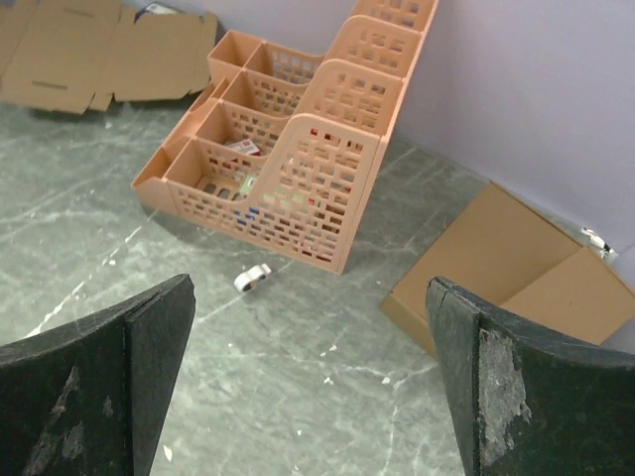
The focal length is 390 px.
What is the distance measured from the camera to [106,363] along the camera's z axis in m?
0.090

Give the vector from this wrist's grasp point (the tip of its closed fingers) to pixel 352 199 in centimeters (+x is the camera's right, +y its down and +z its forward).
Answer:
(3.2, -5.3, 25.2)

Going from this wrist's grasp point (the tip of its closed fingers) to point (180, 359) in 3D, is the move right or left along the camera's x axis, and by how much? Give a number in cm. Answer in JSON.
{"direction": "left", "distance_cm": 4.7}

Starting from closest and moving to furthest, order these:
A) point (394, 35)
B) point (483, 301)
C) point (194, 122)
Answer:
point (483, 301) → point (394, 35) → point (194, 122)

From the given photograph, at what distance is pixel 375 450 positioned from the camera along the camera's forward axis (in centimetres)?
45.1

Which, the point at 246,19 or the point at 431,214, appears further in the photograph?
the point at 246,19

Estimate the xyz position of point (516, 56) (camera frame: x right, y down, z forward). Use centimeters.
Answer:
(25.5, -23.8, 51.4)

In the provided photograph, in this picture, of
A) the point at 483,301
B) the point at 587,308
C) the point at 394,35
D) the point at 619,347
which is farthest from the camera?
the point at 619,347

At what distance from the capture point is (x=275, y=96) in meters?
0.646

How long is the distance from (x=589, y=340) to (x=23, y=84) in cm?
87.0

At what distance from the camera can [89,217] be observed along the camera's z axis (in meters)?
0.560

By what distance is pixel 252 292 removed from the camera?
53.1 cm

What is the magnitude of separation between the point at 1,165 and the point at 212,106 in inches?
13.17

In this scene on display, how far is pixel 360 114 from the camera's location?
0.409 m

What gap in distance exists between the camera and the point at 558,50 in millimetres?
481

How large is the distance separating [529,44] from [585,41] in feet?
0.203

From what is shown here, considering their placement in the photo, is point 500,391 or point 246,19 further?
point 246,19

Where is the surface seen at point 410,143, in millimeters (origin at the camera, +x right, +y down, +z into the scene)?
(153, -165, 700)

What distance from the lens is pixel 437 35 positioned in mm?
552

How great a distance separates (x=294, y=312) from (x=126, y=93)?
1.526ft

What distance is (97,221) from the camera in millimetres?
558

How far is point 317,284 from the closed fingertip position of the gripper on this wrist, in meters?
0.400

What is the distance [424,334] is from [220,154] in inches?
14.44

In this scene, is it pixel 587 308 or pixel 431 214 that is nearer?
pixel 587 308

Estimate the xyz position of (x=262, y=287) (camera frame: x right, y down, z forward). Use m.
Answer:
(-0.086, 0.071, 0.535)

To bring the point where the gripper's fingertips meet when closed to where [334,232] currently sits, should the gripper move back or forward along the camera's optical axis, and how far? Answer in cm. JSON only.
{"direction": "forward", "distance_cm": 33.4}

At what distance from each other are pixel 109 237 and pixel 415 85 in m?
0.521
